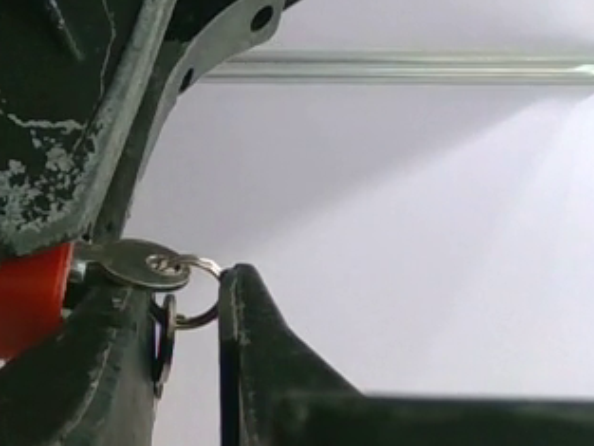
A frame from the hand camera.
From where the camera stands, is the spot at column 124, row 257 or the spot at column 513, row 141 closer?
Of the spot at column 124, row 257 and the spot at column 513, row 141, the shallower in depth is the spot at column 124, row 257.
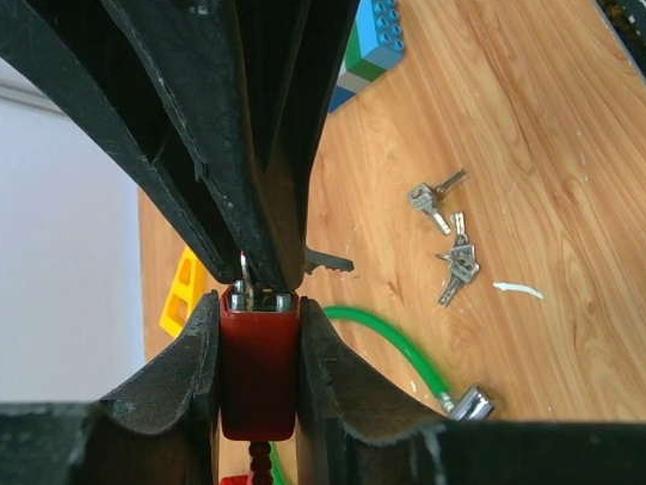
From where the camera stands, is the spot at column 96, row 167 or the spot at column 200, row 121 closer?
Of the spot at column 96, row 167 and the spot at column 200, row 121, the shallower in depth is the spot at column 200, row 121.
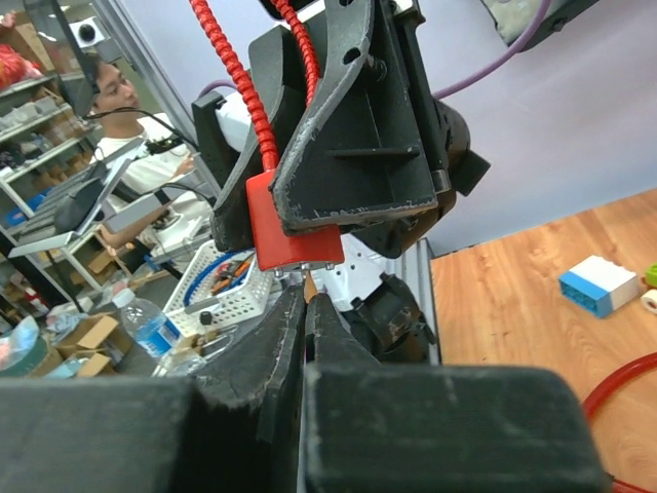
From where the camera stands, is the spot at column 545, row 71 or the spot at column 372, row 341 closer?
Of the spot at column 545, row 71 and the spot at column 372, row 341, the shallower in depth is the spot at column 372, row 341.
